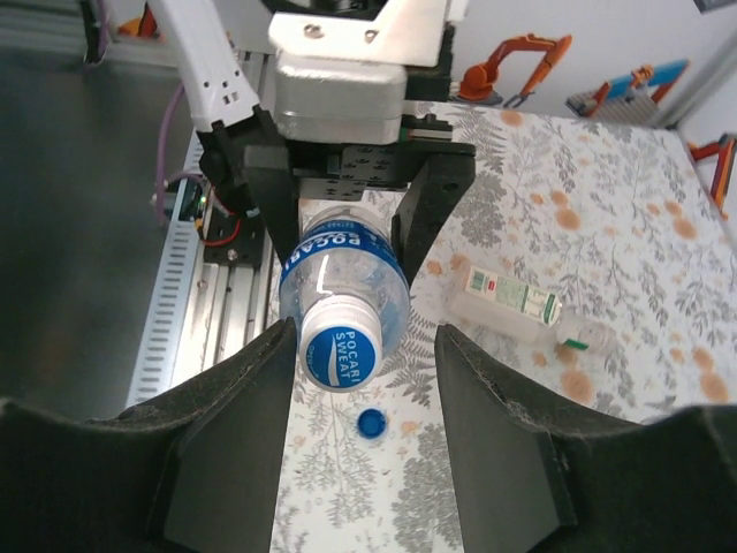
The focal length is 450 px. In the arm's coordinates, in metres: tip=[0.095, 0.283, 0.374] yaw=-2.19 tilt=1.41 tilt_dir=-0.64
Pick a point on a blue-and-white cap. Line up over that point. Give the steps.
Blue-and-white cap: at (341, 353)
Going straight down, the gripper lands at: (360, 343)
Error right in the picture ≈ -0.007 m
Error up in the picture ≈ -0.002 m
Picture right, in the arm's axes = (cos(yaw), sin(yaw)) = (cos(-2.19), sin(-2.19)) = (-0.580, -0.814)
Picture up, in the arm's axes = (-sin(yaw), cos(yaw)) = (0.814, -0.580)
Move = error right × picture right + error up × picture up = -0.007 × (-0.580, -0.814) + (-0.002) × (0.814, -0.580) = (0.002, 0.007) m
Goal = tip + move = (0.095, 0.283) + (0.002, 0.007) = (0.097, 0.290) m
Length of the move = √(0.002² + 0.007²) = 0.007 m
Lined up already (within 0.02 m)? 0.007 < 0.02, so yes
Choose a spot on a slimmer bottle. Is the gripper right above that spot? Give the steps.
Slimmer bottle: at (518, 302)
Going straight down, the gripper lands at: (360, 343)
Error right in the picture ≈ 0.227 m
Error up in the picture ≈ 0.184 m
Picture right, in the arm's axes = (cos(yaw), sin(yaw)) = (cos(-2.19), sin(-2.19)) = (-0.580, -0.814)
Picture up, in the arm's axes = (-sin(yaw), cos(yaw)) = (0.814, -0.580)
Move = error right × picture right + error up × picture up = 0.227 × (-0.580, -0.814) + 0.184 × (0.814, -0.580) = (0.018, -0.291) m
Goal = tip + move = (0.095, 0.283) + (0.018, -0.291) = (0.113, -0.008) m
Length of the move = √(0.018² + (-0.291)²) = 0.292 m
Lined up (within 0.02 m)? 0.292 ≥ 0.02, so no
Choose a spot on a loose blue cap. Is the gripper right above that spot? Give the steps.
Loose blue cap: at (371, 424)
Going straight down, the gripper lands at: (360, 343)
Error right in the picture ≈ 0.064 m
Error up in the picture ≈ 0.051 m, after correcting for the viewing angle (in raw pixels, the point is below the landing spot)
Picture right, in the arm's axes = (cos(yaw), sin(yaw)) = (cos(-2.19), sin(-2.19)) = (-0.580, -0.814)
Picture up, in the arm's axes = (-sin(yaw), cos(yaw)) = (0.814, -0.580)
Move = error right × picture right + error up × picture up = 0.064 × (-0.580, -0.814) + 0.051 × (0.814, -0.580) = (0.004, -0.082) m
Goal = tip + move = (0.095, 0.283) + (0.004, -0.082) = (0.099, 0.201) m
Length of the move = √(0.004² + (-0.082)²) = 0.082 m
Lined up (within 0.02 m)? 0.082 ≥ 0.02, so no
